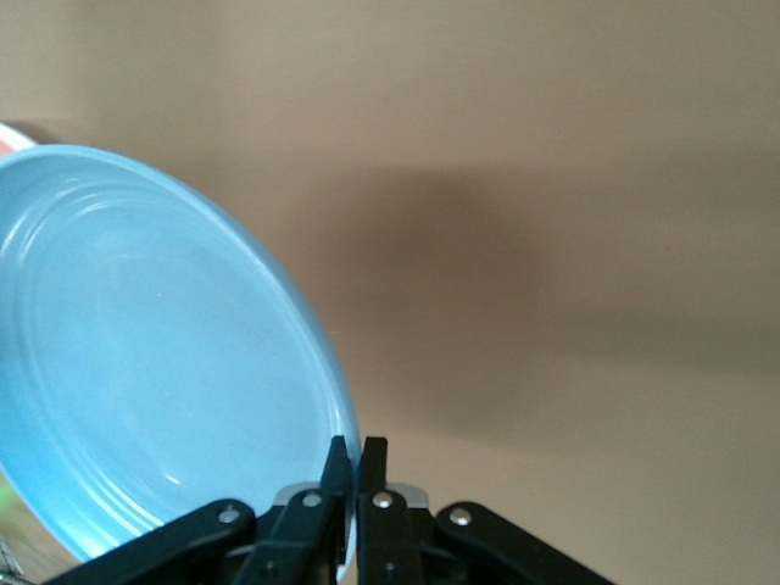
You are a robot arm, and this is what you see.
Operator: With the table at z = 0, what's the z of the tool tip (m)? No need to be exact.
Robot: 0.18
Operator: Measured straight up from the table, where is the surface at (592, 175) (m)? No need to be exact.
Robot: 0.00
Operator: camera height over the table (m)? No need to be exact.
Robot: 0.30
